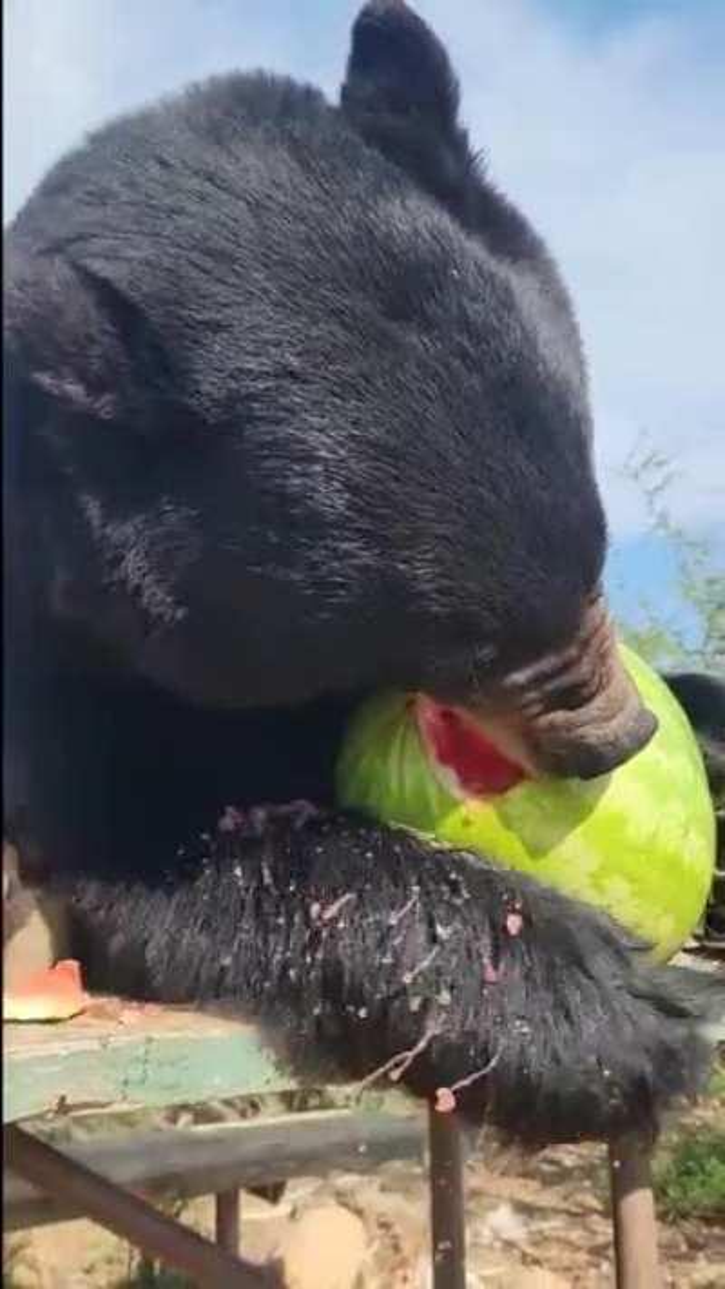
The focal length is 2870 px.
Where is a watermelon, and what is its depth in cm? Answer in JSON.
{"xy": [548, 820], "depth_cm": 178.0}
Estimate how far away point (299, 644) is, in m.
1.78
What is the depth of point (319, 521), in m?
1.74
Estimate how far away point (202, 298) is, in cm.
176.1
